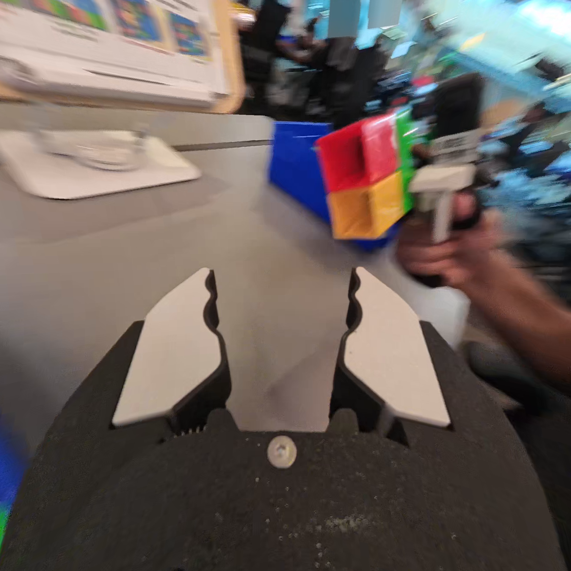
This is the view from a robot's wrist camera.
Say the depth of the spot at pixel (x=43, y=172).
around 30.5 centimeters
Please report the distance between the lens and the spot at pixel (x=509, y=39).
around 404.6 centimeters
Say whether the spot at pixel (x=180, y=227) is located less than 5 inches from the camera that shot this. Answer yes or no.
no
